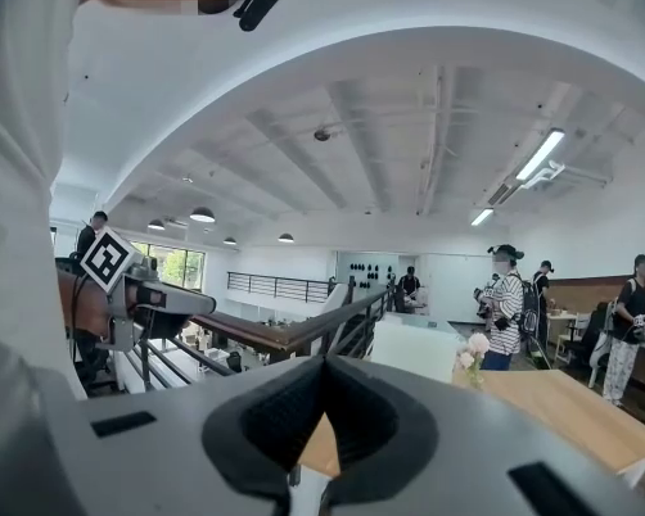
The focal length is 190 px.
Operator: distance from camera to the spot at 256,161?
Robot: 402cm
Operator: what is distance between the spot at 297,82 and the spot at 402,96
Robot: 207cm
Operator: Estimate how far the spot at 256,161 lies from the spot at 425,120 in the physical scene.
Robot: 348cm
